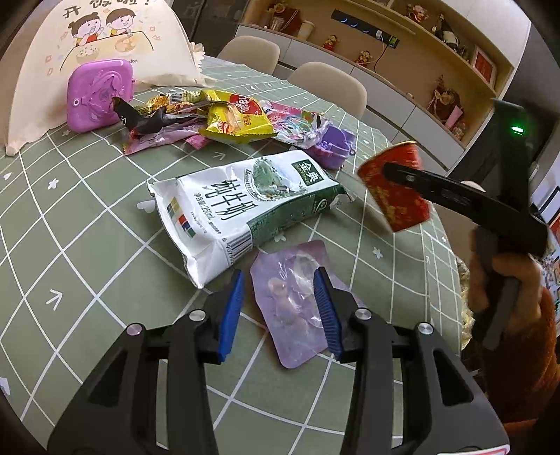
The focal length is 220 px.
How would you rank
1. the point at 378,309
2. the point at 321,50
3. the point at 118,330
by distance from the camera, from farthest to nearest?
the point at 321,50
the point at 378,309
the point at 118,330

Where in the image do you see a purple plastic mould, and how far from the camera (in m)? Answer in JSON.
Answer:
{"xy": [333, 147], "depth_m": 0.238}

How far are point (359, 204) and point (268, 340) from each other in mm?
195

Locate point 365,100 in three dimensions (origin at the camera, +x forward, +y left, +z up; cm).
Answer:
(81.3, -40.1, 56.5)

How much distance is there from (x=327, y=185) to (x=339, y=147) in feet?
0.269

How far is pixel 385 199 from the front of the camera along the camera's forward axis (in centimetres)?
20.8

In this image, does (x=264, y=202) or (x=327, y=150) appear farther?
(x=327, y=150)

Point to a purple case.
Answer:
(100, 93)

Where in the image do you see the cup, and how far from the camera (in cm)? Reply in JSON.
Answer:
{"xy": [392, 186], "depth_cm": 19.8}

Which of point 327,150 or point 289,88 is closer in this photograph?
point 327,150

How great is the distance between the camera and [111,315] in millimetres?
86

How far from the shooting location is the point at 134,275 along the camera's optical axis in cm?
10.7

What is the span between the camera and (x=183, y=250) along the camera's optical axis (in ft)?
0.351

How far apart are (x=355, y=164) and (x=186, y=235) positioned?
29.7 cm

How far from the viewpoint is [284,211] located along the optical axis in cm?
15.6

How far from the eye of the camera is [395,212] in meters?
0.203

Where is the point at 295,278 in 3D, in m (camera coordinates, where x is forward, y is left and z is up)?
(0.152, -0.012, -0.040)

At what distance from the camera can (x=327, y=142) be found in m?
0.245

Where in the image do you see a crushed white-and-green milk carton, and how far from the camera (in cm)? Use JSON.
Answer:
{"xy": [242, 207], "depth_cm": 13.5}

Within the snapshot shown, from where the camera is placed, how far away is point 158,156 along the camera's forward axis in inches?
6.92

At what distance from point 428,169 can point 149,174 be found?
141.6 centimetres

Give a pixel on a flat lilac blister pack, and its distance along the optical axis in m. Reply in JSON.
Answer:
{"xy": [291, 308], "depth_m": 0.135}

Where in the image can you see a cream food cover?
[105, 39]
